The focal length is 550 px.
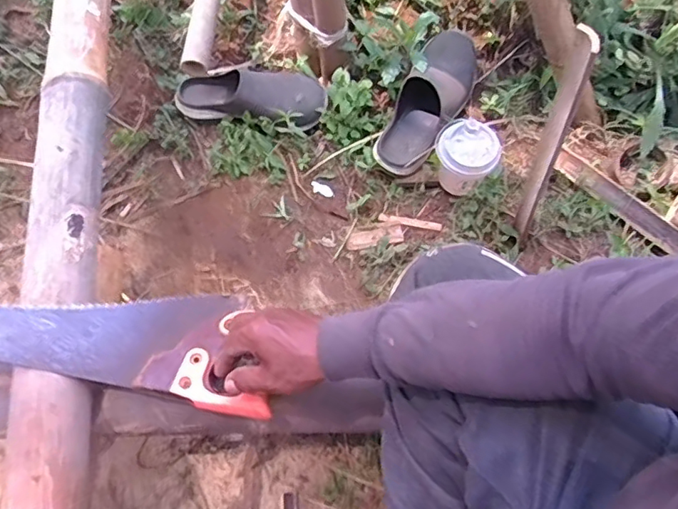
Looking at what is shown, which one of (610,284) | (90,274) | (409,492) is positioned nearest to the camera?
(610,284)

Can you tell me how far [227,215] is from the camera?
0.913 m

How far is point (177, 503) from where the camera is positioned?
710 millimetres

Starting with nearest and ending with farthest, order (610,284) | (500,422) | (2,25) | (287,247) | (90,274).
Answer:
(610,284) < (500,422) < (90,274) < (287,247) < (2,25)

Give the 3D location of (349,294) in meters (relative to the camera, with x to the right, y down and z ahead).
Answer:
(0.016, 0.060, 0.829)

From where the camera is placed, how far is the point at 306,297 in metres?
0.835

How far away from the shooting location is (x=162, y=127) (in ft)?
3.234

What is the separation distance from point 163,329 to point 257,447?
235 millimetres

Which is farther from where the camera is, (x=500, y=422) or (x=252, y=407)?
(x=252, y=407)

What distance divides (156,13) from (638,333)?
3.451 feet

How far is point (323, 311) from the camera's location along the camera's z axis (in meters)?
0.820

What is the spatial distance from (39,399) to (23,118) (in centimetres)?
70.6

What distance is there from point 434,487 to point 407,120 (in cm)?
58.7

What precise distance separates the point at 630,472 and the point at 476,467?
125mm

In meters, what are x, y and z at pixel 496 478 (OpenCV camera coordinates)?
(0.139, 0.197, 0.489)

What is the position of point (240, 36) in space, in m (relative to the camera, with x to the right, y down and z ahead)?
(-0.190, -0.421, 1.058)

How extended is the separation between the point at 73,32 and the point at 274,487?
2.173 ft

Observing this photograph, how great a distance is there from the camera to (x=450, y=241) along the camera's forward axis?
85.1 cm

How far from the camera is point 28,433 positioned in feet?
1.777

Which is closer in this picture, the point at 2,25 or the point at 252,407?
the point at 252,407

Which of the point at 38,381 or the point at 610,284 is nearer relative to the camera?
the point at 610,284

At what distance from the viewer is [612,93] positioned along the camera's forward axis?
864mm

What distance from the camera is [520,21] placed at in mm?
878
